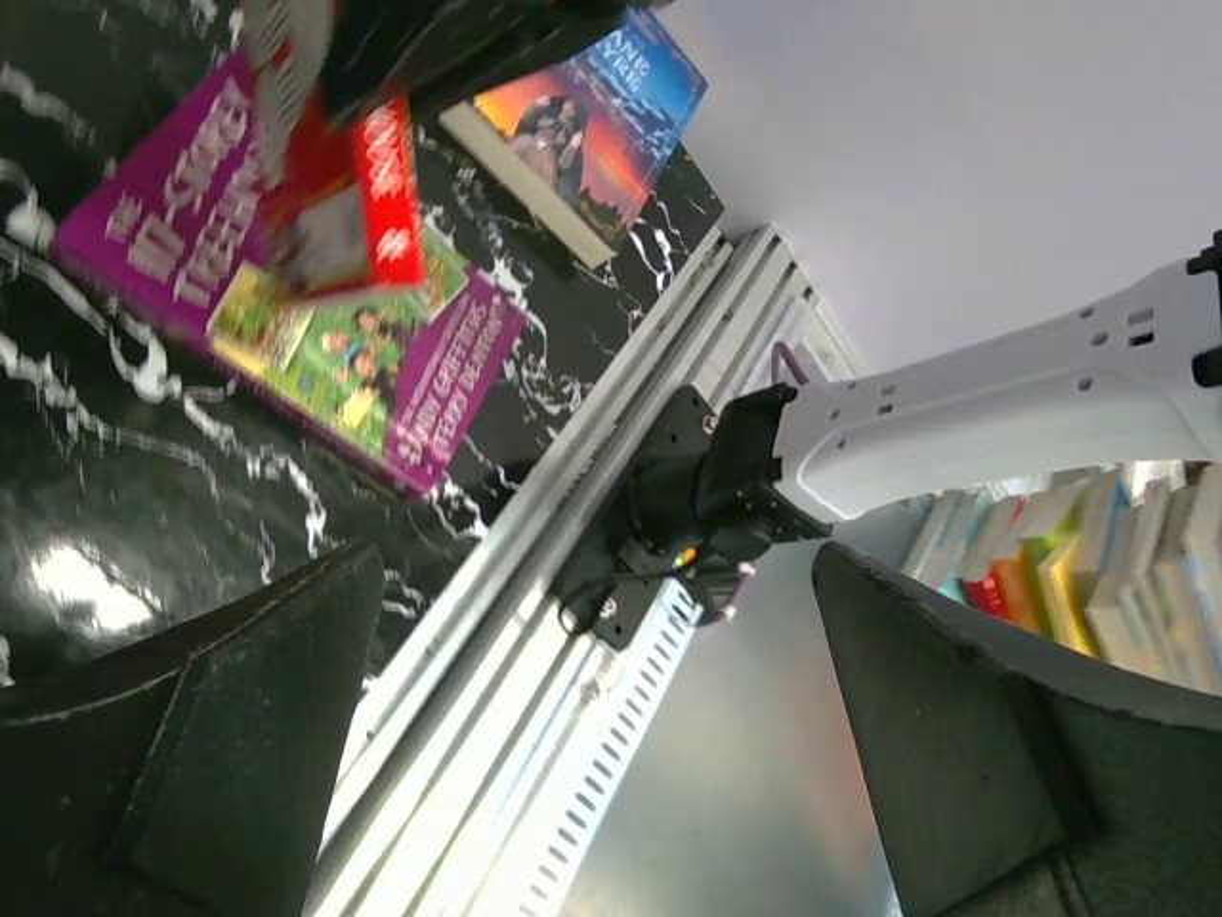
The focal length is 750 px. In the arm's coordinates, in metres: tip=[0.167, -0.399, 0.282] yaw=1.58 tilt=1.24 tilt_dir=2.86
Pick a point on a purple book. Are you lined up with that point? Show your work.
Purple book: at (392, 383)
Where the gripper would land, going straight down: (242, 617)
Gap right in the image ≈ 0.050 m
Gap up in the image ≈ 0.123 m
Image right, in the arm's axes = (cos(yaw), sin(yaw)) = (cos(1.58), sin(1.58)) = (-0.009, 1.000)
Image up, in the arm's axes = (-sin(yaw), cos(yaw)) = (-1.000, -0.009)
Move = gap right · image right + gap up · image up = 0.050 · (-0.009, 1.000) + 0.123 · (-1.000, -0.009) = (-0.123, 0.049) m
New position = tip + move = (0.167, -0.399) + (-0.123, 0.049) = (0.044, -0.350) m
Length of the move = √((-0.123)² + 0.049²) = 0.132 m
Lined up (within 0.02 m)? 0.132 ≥ 0.02, so no
